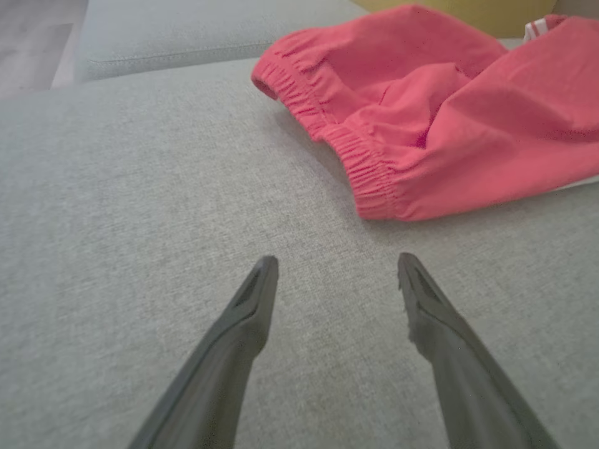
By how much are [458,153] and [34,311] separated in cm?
19.9

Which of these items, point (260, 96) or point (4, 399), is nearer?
point (4, 399)

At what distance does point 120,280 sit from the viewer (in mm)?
136

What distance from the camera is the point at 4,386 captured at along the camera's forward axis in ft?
0.360

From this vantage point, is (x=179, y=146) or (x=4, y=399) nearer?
(x=4, y=399)

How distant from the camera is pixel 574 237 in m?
0.145

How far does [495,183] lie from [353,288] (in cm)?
9.9

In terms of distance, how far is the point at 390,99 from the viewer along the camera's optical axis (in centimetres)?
17.3

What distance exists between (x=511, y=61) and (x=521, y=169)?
0.086 meters

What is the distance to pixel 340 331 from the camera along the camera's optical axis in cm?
11.8

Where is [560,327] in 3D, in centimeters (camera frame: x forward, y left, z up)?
(11.6, -11.3, -4.5)

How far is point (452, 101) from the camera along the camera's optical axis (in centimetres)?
16.1

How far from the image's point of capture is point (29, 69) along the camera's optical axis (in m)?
1.336

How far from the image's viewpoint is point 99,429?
0.329ft

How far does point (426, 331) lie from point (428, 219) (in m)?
0.092

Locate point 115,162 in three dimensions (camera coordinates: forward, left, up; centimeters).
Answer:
(19.2, 10.7, 3.6)

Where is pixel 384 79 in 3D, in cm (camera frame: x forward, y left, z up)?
(19.3, -5.4, 9.3)

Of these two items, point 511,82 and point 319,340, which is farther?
point 511,82

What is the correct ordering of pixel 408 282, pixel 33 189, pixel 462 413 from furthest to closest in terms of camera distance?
pixel 33 189, pixel 408 282, pixel 462 413

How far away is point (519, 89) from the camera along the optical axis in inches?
6.64

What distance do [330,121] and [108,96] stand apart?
0.202 m

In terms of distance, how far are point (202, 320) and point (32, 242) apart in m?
0.095

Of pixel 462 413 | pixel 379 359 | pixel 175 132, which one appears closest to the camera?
pixel 462 413
